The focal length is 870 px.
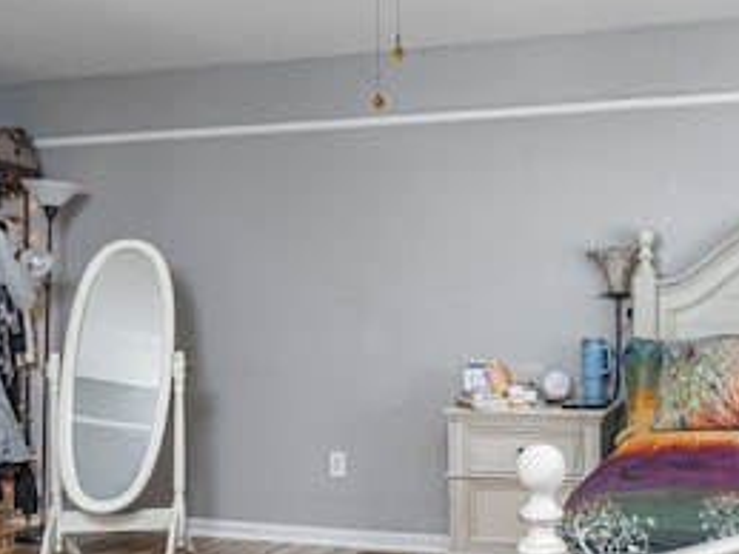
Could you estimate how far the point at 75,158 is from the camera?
5.24 metres

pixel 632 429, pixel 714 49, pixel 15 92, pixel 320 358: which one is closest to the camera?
pixel 632 429

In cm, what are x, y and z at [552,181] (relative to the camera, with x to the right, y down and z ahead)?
(89, -46, 408)

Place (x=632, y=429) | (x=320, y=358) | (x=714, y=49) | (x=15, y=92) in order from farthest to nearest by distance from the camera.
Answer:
(x=15, y=92)
(x=320, y=358)
(x=714, y=49)
(x=632, y=429)

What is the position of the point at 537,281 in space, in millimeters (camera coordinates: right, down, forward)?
(822, 22, 4087)

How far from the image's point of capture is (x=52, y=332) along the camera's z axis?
5319 millimetres

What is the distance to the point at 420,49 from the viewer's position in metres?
4.37

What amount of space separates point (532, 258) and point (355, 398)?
45.7 inches

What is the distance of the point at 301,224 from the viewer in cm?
465

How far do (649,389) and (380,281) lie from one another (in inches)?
64.7

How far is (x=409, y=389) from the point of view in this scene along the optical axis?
14.3 ft

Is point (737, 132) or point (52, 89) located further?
point (52, 89)

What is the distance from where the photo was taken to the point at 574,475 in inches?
142

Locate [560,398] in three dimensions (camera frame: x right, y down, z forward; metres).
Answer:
(0.88, 0.55, 3.84)

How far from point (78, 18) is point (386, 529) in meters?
2.78

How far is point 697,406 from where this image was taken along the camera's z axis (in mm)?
2949

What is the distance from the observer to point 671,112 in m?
3.84

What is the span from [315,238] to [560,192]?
4.32 feet

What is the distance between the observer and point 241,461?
15.5 ft

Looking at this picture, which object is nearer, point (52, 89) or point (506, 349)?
point (506, 349)

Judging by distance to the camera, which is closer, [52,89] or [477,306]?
[477,306]

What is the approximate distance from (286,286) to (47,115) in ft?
5.87

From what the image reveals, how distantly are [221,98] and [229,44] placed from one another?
440mm
